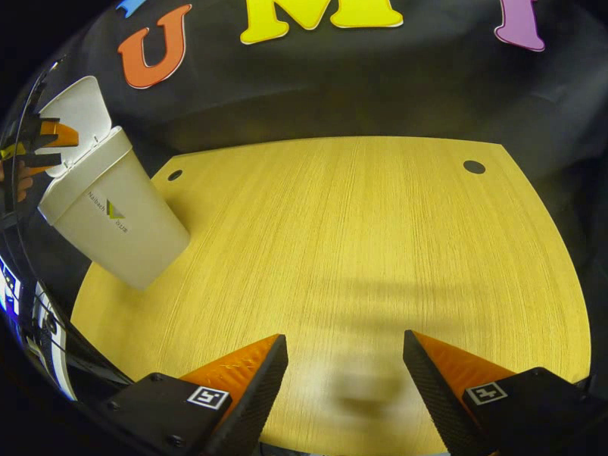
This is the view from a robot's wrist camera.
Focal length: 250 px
Give me the range from the camera to the surface at (301,202). Roughly is fine. Answer: 46 cm.
Tell me the distance between the camera and the surface at (269,134). Roughly is fine. Answer: 63 cm.
What's the 3D distance the surface at (169,144) to the surface at (371,305)? Roughly is fine. Answer: 81 cm.
So how far away from us is the surface at (169,144) in this picture? Roughly is fine. Answer: 69 cm.
Is the surface at (296,385) set back farther from the camera than the surface at (496,79)? Reply YES or NO. Answer: NO.
Tell me how far it is between the surface at (260,303) and the surface at (269,134). Roughly is fine. Answer: 51 cm.
